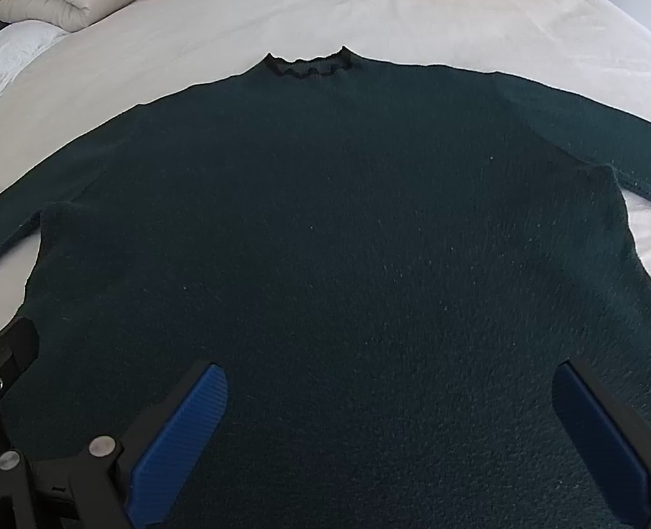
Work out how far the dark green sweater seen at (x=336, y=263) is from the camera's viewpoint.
Approximately 0.249 metres.
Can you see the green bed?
No.
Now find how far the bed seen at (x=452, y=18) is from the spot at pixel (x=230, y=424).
Approximately 0.634 metres.
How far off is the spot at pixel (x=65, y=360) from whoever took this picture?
Approximately 0.231 metres.
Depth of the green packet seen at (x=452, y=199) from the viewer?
No green packet visible.
